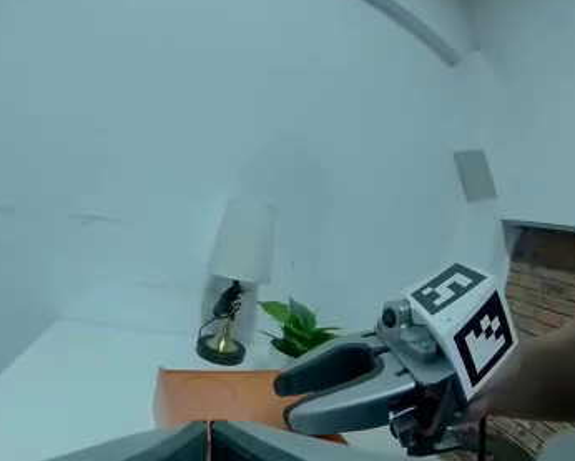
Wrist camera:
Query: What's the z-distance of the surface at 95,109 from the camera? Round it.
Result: 53 cm
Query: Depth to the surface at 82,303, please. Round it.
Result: 49 cm
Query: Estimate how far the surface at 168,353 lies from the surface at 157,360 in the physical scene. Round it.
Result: 5 cm
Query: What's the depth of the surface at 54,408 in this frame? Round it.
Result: 20 cm
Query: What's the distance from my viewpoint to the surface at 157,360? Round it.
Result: 45 cm
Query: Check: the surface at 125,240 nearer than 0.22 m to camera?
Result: no
